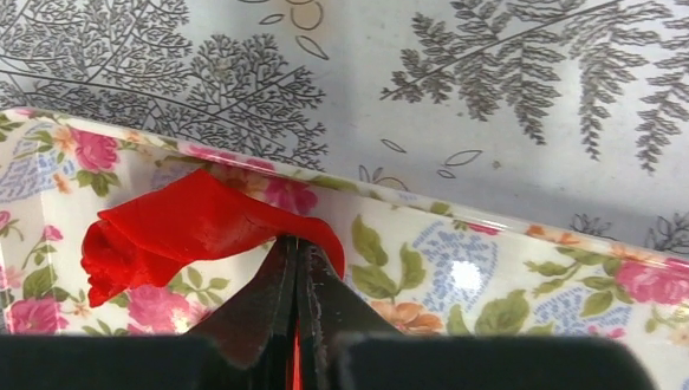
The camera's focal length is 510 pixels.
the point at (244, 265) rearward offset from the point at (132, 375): 13 centimetres
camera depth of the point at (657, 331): 14 centimetres
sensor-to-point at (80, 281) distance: 18 centimetres
